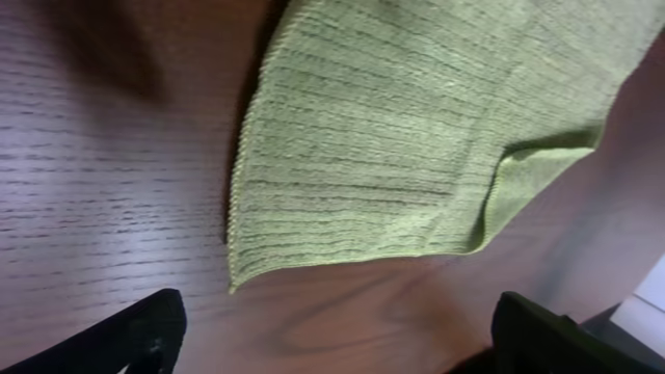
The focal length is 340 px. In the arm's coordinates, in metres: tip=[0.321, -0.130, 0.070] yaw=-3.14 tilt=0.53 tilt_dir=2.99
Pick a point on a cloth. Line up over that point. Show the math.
Cloth: pixel (432, 100)
Where the gripper would land: (245, 181)
Gap right in the picture ≈ 0.108 m
Gap up in the picture ≈ 0.024 m
Picture right, in the arm's axes = (cos(yaw), sin(yaw)) = (cos(-3.14), sin(-3.14)) = (-1.000, -0.002)
Picture up, in the arm's axes = (-sin(yaw), cos(yaw)) = (0.002, -1.000)
Move = gap right * picture right + gap up * picture up = 0.108 * (-1.000, -0.002) + 0.024 * (0.002, -1.000) = (-0.108, -0.024) m
Goal = tip + move = (0.321, -0.130) + (-0.108, -0.024) = (0.213, -0.154) m
Length of the move = sqrt((-0.108)^2 + (-0.024)^2) = 0.111 m
Lined up before the move (within 0.02 m)? 0.111 >= 0.02, so no
